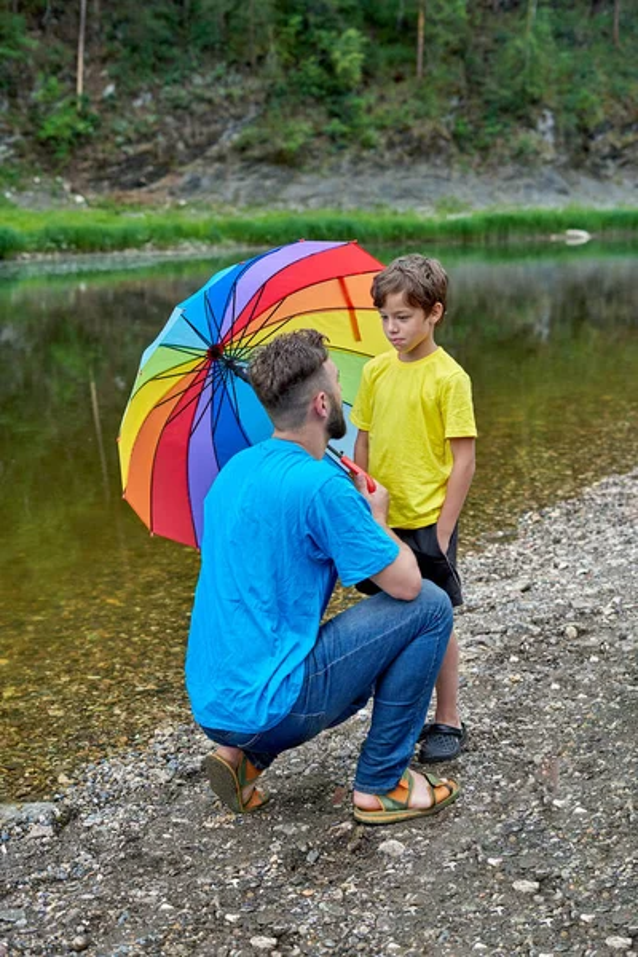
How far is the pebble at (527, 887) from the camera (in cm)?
384.4
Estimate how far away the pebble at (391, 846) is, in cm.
420.9
